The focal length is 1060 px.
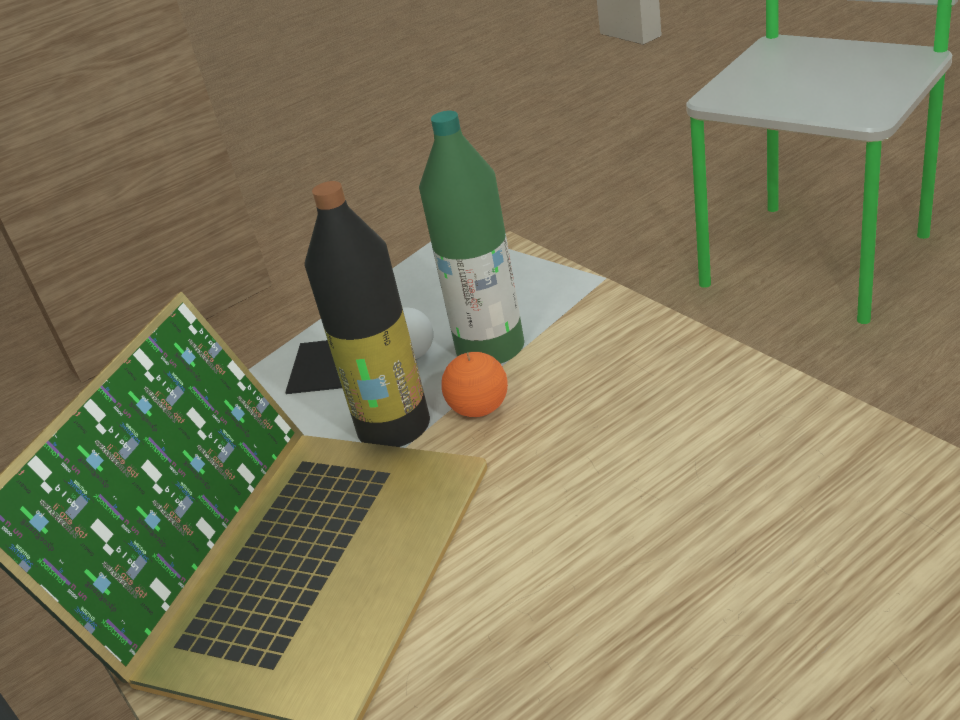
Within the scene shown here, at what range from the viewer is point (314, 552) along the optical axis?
3.521 feet

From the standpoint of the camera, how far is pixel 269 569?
3.492 feet

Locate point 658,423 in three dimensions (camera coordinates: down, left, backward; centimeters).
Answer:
(7.0, -19.6, -116.3)

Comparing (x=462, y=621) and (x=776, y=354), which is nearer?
(x=462, y=621)

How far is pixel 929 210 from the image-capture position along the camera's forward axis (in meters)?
2.47

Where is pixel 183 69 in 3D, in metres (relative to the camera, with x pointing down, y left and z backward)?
(-0.679, 0.693, -2.470)

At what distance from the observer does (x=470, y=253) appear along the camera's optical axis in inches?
47.43

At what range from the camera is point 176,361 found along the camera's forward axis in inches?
44.27

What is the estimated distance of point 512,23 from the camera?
4.21m

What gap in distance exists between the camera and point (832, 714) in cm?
84.7

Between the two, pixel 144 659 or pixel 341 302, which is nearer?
pixel 144 659

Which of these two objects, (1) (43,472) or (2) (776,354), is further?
(2) (776,354)

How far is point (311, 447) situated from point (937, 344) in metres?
1.52

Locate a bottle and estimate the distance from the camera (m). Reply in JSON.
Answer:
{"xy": [470, 244], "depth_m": 1.198}

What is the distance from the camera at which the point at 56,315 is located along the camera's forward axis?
2514 millimetres

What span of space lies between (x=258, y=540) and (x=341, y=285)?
28.0cm

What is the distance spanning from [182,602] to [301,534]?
13.4 centimetres

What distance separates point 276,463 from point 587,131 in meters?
2.33
